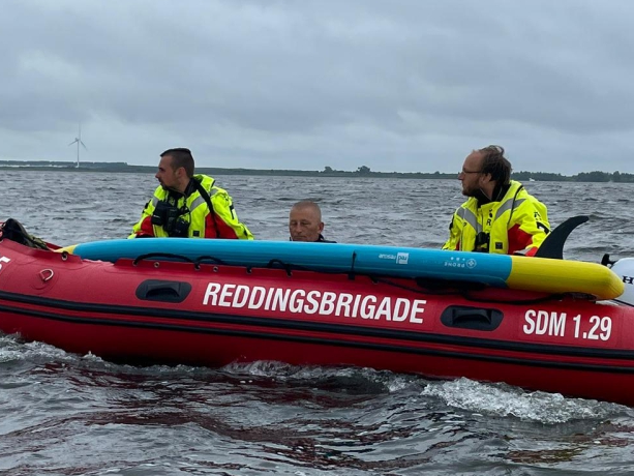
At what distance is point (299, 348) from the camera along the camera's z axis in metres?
5.44

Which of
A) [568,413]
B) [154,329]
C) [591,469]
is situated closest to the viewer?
[591,469]

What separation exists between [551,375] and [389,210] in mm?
22238

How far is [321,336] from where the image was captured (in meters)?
5.40

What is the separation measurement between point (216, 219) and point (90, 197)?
27135 mm

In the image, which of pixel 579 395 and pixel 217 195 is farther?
pixel 217 195

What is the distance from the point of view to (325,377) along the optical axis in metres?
5.41

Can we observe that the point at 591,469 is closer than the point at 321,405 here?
Yes

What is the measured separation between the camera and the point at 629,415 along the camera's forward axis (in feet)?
15.9

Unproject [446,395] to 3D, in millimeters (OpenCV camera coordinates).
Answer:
(634, 774, 4993)

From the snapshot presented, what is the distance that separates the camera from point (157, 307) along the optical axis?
5671 millimetres

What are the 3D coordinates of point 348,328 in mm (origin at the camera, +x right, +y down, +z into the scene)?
(164, 480, 5362)

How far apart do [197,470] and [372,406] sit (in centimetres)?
133

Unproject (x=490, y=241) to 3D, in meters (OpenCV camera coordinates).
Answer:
(0.98, 0.02, 5.72)

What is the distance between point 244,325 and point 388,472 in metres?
1.82

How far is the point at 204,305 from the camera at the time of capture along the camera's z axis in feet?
18.4

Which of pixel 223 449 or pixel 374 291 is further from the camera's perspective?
pixel 374 291

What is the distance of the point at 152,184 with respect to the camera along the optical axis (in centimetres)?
6311

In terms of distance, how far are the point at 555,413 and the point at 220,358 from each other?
6.10ft

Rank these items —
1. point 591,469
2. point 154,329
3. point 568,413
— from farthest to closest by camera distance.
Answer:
point 154,329 → point 568,413 → point 591,469

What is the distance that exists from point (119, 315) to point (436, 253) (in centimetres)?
185

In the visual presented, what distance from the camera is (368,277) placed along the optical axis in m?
5.54

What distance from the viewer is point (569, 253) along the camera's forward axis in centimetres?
1330
